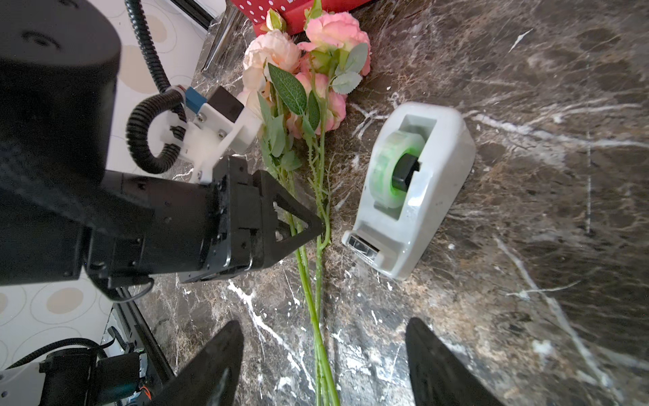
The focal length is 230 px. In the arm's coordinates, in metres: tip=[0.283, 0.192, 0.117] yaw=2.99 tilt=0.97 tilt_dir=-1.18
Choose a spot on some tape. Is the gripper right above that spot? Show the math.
Tape: pixel (384, 177)
Spot straight below the gripper: (407, 310)
Offset right in the picture ≈ 0.013 m, after correcting for the viewing angle (in raw pixels, the point is left of the landing spot)
Offset up in the picture ≈ 0.079 m
Picture right, in the arm's axes = (cos(yaw), sin(yaw)) = (cos(2.99), sin(2.99)) = (-0.989, 0.151)
Picture up, in the arm's axes = (-sin(yaw), cos(yaw)) = (-0.151, -0.989)
Move = offset right * picture right + offset up * picture up = 0.013 * (-0.989, 0.151) + 0.079 * (-0.151, -0.989) = (-0.025, -0.076) m
Target = tip + move = (0.283, 0.192) + (-0.025, -0.076) = (0.258, 0.116) m
Distance to move = sqrt((-0.025)^2 + (-0.076)^2) = 0.080 m
Lined up (within 0.02 m)? 0.080 >= 0.02, so no
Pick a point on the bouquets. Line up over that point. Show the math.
Bouquets: pixel (309, 105)
Spot straight below the gripper: (407, 310)
Offset right in the picture ≈ -0.056 m
Offset up in the picture ≈ 0.167 m
Picture right, in the arm's axes = (cos(yaw), sin(yaw)) = (cos(2.99), sin(2.99)) = (-0.989, 0.151)
Picture up, in the arm's axes = (-sin(yaw), cos(yaw)) = (-0.151, -0.989)
Move = offset right * picture right + offset up * picture up = -0.056 * (-0.989, 0.151) + 0.167 * (-0.151, -0.989) = (0.030, -0.174) m
Target = tip + move = (0.283, 0.192) + (0.030, -0.174) = (0.313, 0.018) m
Distance to move = sqrt(0.030^2 + (-0.174)^2) = 0.177 m
Lined up before the move (within 0.02 m)? 0.177 >= 0.02, so no
